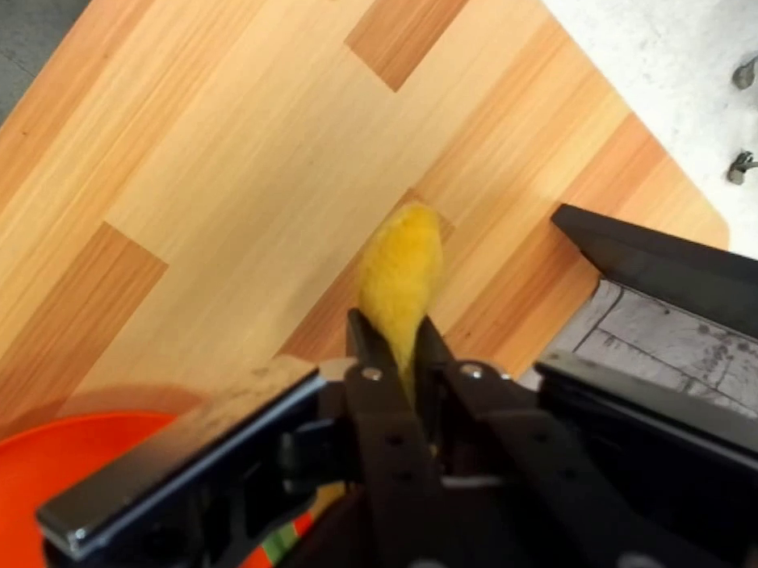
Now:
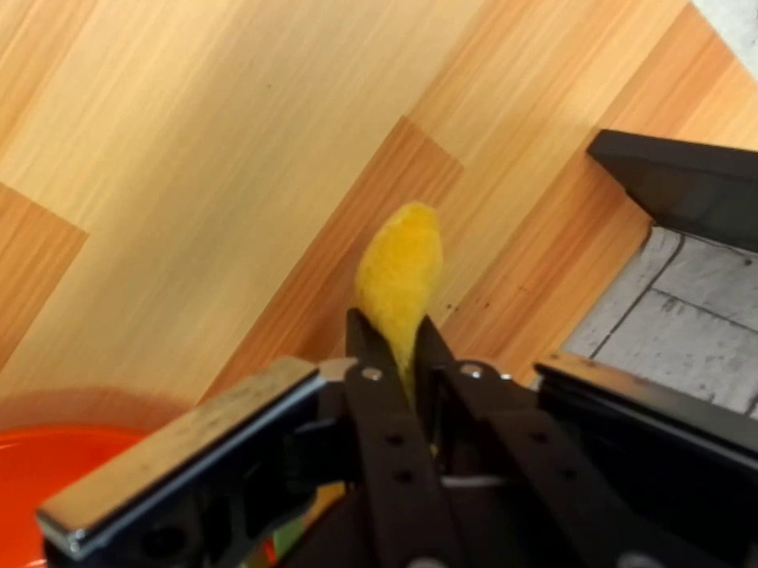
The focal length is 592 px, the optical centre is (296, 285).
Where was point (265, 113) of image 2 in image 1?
[308, 181]
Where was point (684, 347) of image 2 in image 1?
hidden
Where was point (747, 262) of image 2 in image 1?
[666, 312]
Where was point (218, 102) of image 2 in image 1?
[273, 172]
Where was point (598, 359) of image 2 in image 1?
hidden
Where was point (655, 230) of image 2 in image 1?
[602, 282]
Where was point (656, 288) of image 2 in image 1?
[600, 328]
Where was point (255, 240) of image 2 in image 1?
[292, 276]
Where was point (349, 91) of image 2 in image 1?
[371, 168]
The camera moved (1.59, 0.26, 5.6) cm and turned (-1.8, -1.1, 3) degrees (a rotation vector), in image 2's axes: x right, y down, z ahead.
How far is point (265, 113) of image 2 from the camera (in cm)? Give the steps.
In image 1: (308, 181)
Lens distortion: small
Without the rotation = (308, 181) rotated by (1.8, 1.1, -3) degrees = (313, 161)
Disparity in x = 313 - 265 = 48 px
Pixels from centre = 313 - 296 = 17 px
Depth = (focal length * move right - pixels from centre * move ahead) / disparity = (592 * 1.59 - 17 * 5.6) / 48 = (941.28 - 95.2) / 48 = 846.08 / 48 = 17.6 cm
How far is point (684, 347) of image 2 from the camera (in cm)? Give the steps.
In image 1: hidden, so can't triangulate
Depth by eye ≈ 19.3 cm
